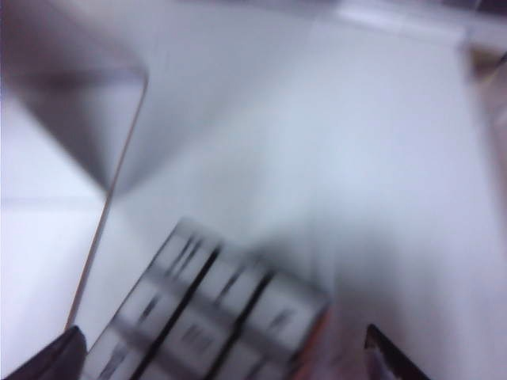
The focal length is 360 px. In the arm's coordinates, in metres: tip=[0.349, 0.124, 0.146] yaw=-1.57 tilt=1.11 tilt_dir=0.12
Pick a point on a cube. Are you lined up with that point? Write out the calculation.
Cube: at (206, 317)
Where the gripper would land if lowered vertically: (231, 333)
Offset right in the picture ≈ -0.008 m
Offset up in the picture ≈ 0.004 m
Picture right, in the arm's axes = (cos(yaw), sin(yaw)) = (cos(-1.57), sin(-1.57)) = (0.001, -1.000)
Picture up, in the arm's axes = (-sin(yaw), cos(yaw)) = (1.000, 0.001)
Move = offset right * picture right + offset up * picture up = -0.008 * (0.001, -1.000) + 0.004 * (1.000, 0.001) = (0.004, 0.008) m
Target = tip + move = (0.349, 0.124) + (0.004, 0.008) = (0.353, 0.132) m
Length of the move = sqrt(0.004^2 + 0.008^2) = 0.009 m
Lined up (within 0.02 m)? 0.009 < 0.02, so yes
